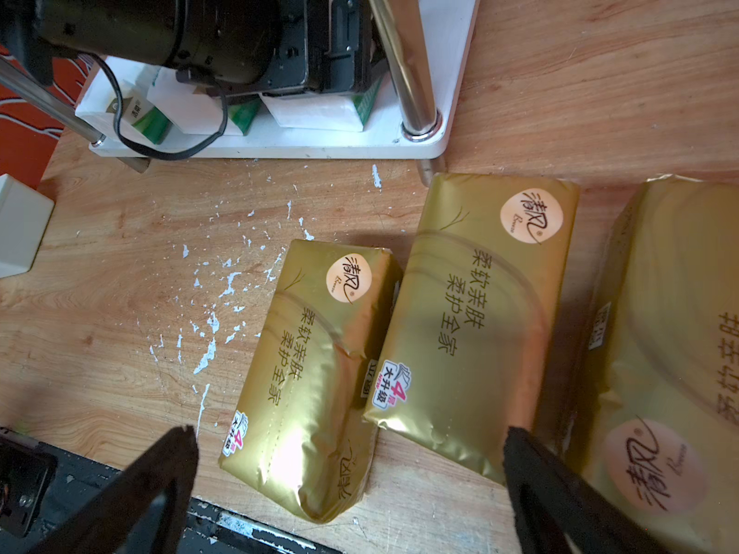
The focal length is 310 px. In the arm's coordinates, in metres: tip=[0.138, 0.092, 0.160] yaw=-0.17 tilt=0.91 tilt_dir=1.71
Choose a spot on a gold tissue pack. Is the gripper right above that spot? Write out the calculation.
Gold tissue pack: pixel (687, 441)
Spot straight below the gripper: (410, 430)
Offset right in the image ~ 0.111 m
Offset up in the image ~ 0.000 m
Image right, in the arm's axes = (cos(yaw), sin(yaw)) = (cos(-0.17), sin(-0.17)) = (0.986, -0.169)
Image up, in the arm's axes = (-sin(yaw), cos(yaw)) = (0.169, 0.986)
Move = offset right * image right + offset up * image up = 0.111 * (0.986, -0.169) + 0.000 * (0.169, 0.986) = (0.109, -0.019) m
Goal = tip + move = (0.138, 0.092) + (0.109, -0.019) = (0.247, 0.073) m
Distance to move = sqrt(0.109**2 + (-0.019)**2) = 0.111 m
Lined up (within 0.02 m)? 0.111 >= 0.02, so no
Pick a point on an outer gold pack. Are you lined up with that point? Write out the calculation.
Outer gold pack: pixel (299, 443)
Spot straight below the gripper: (410, 430)
Offset right in the image ~ -0.065 m
Offset up in the image ~ -0.008 m
Image right, in the arm's axes = (cos(yaw), sin(yaw)) = (cos(-0.17), sin(-0.17)) = (0.986, -0.169)
Image up, in the arm's axes = (-sin(yaw), cos(yaw)) = (0.169, 0.986)
Move = offset right * image right + offset up * image up = -0.065 * (0.986, -0.169) + (-0.008) * (0.169, 0.986) = (-0.065, 0.003) m
Goal = tip + move = (0.138, 0.092) + (-0.065, 0.003) = (0.073, 0.095) m
Distance to move = sqrt((-0.065)**2 + 0.003**2) = 0.065 m
Lined up (within 0.02 m)? 0.065 >= 0.02, so no
